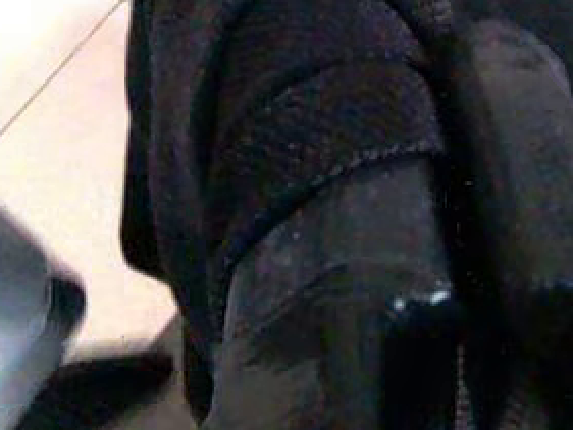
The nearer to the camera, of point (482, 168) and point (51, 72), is point (482, 168).
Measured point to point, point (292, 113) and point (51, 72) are 125 cm apart.
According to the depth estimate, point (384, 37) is 8 cm from the camera.
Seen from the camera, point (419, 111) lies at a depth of 7 cm.
